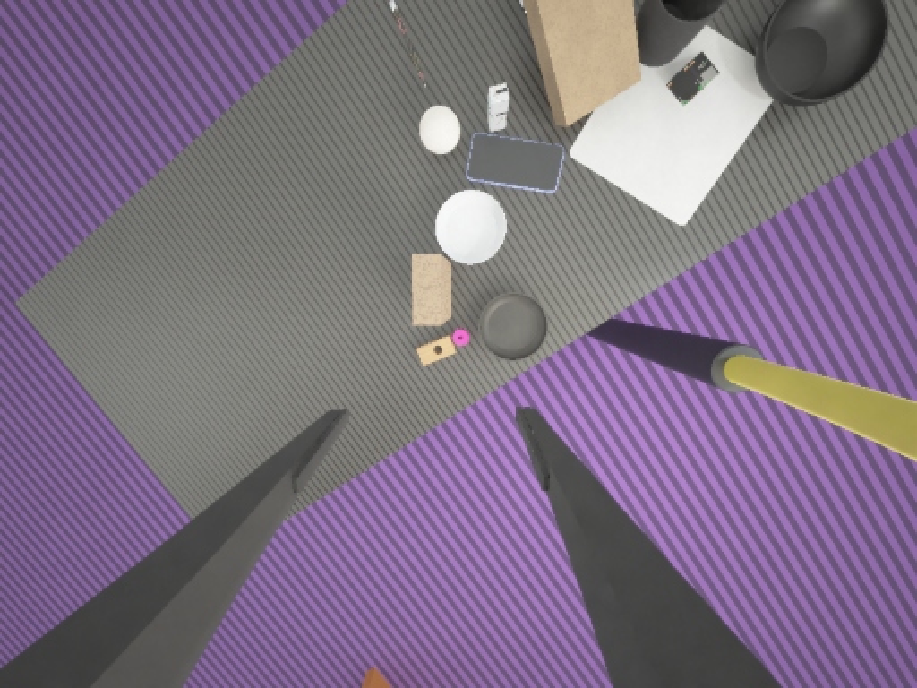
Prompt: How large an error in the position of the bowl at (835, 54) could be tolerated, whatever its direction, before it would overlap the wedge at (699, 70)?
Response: ~4.2 centimetres

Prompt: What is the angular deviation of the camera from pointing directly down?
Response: ~10°

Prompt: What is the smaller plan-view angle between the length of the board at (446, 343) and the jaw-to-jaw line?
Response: ~22°

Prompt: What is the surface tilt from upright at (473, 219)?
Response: ~90°

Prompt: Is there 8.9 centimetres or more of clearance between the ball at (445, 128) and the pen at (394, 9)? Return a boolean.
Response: False

